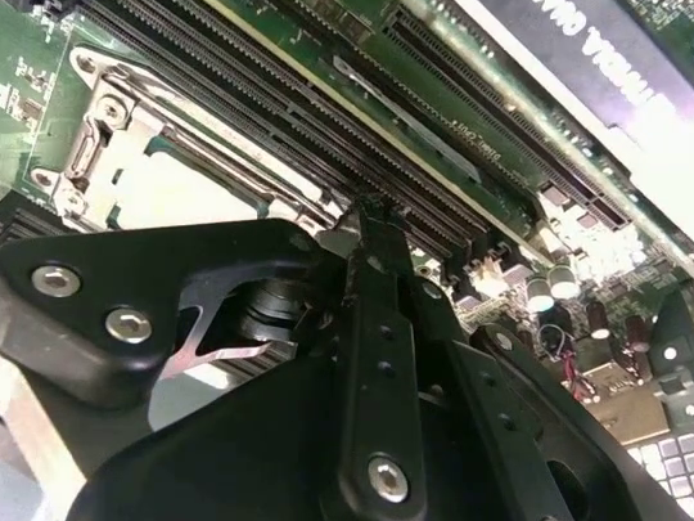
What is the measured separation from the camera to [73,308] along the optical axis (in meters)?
0.068

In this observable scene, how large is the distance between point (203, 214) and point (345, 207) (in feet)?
0.154

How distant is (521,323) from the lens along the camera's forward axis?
195 mm

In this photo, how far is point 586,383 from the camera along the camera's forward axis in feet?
0.625

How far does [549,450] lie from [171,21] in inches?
5.20

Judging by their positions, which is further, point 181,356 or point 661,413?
point 661,413

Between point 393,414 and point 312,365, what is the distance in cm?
1.7

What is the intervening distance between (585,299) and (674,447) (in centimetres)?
5.4

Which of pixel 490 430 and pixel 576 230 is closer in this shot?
pixel 490 430

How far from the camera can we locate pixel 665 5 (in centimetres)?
11.3

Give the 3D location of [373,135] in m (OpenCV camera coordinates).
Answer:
(0.007, -0.035, 0.143)

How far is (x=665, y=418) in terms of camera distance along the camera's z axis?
171 mm

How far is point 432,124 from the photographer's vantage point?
0.450 ft

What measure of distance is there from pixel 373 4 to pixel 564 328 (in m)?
0.127

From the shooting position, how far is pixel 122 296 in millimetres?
74

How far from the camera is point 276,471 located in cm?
6.4

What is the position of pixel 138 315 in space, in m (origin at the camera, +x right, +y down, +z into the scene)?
(-0.030, 0.008, 0.072)

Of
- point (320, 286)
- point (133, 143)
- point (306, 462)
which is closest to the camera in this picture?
point (306, 462)

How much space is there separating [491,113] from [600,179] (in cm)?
6.6

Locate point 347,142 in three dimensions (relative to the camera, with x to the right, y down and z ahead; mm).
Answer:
(0, -34, 148)

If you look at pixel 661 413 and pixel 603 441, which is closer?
pixel 603 441

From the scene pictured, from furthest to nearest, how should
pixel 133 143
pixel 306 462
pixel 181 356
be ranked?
1. pixel 133 143
2. pixel 181 356
3. pixel 306 462

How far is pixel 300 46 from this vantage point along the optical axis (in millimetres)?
110
